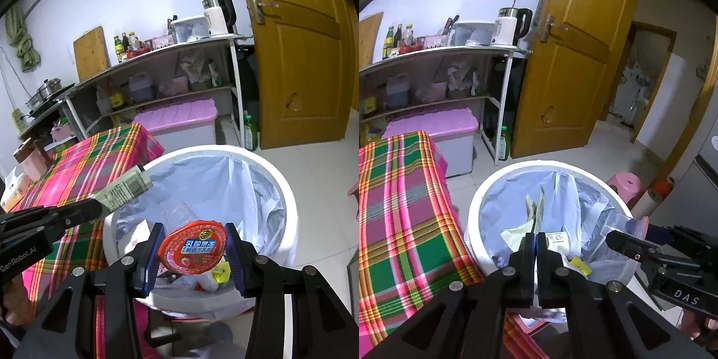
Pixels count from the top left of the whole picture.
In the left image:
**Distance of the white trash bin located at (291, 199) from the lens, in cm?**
16.2

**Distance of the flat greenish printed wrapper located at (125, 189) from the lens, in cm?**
17.3

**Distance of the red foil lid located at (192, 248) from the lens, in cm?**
9.5

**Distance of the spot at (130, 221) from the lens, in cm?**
24.6

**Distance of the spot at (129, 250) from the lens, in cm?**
17.7

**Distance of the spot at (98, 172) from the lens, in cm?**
33.0

